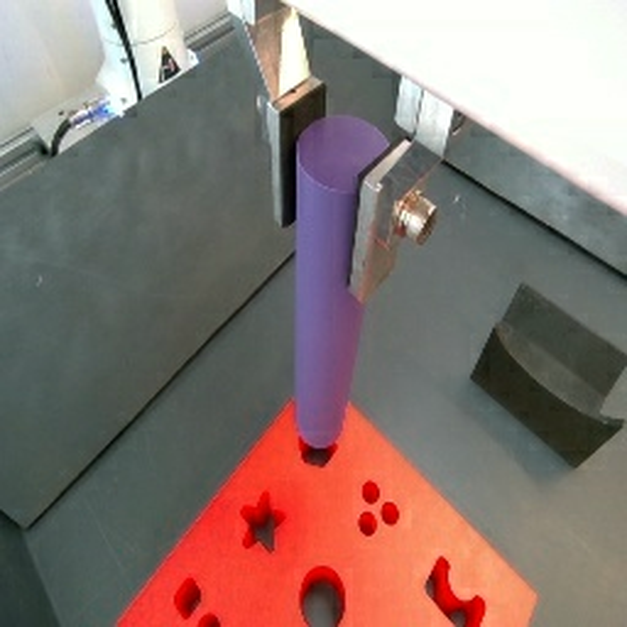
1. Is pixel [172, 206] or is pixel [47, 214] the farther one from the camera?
pixel [172, 206]
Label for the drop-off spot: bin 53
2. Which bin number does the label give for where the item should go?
Bin 53
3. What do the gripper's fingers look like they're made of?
They appear to be made of metal.
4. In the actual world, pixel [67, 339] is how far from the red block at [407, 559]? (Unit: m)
about 0.356 m
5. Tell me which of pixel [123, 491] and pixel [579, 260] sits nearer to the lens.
pixel [123, 491]
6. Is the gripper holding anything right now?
Yes, it is holding a long purple cylinder.
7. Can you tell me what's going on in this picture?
A robot gripper holds a long purple peg upright over a red board with variously shaped holes, with a dark curved block resting on the grey surface nearby.
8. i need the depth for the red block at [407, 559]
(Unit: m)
about 0.304 m
